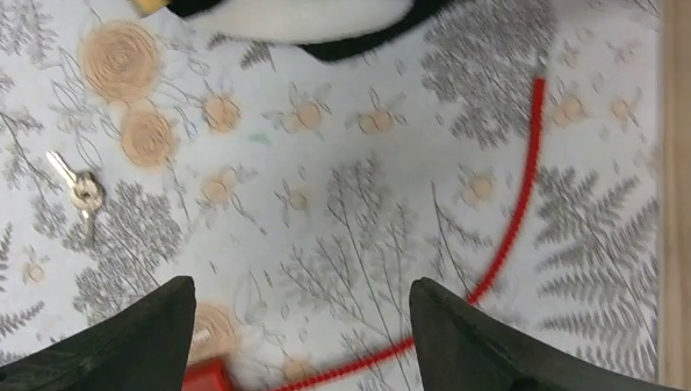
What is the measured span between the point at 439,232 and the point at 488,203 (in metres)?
0.029

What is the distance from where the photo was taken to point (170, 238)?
0.813 ft

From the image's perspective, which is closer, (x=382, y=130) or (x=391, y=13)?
(x=391, y=13)

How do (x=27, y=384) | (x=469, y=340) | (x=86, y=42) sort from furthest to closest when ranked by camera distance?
(x=86, y=42) → (x=469, y=340) → (x=27, y=384)

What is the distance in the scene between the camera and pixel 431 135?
258 millimetres

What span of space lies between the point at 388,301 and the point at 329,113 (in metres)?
0.100

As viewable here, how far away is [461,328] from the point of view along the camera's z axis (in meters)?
0.102

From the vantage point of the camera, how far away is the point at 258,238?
0.251 m

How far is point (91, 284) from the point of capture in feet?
0.802

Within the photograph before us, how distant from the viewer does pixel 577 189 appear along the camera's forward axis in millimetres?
264

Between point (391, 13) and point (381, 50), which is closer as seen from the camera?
point (391, 13)

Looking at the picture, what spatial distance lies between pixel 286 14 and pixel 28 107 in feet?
0.461

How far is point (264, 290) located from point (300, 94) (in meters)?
0.100

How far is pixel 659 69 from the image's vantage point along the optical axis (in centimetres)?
26.6

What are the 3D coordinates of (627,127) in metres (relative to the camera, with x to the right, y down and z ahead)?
(0.141, -0.034, 0.266)

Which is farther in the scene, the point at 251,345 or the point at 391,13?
the point at 251,345

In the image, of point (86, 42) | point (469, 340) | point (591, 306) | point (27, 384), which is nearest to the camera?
point (27, 384)

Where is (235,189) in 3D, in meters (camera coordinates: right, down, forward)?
(-0.056, -0.003, 0.251)

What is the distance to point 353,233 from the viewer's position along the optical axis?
0.255 metres

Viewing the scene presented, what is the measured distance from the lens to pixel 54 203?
24.3 centimetres

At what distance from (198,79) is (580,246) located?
211 millimetres

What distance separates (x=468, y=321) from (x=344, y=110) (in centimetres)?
16.6

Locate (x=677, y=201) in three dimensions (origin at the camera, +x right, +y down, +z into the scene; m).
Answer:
(0.160, 0.003, 0.255)
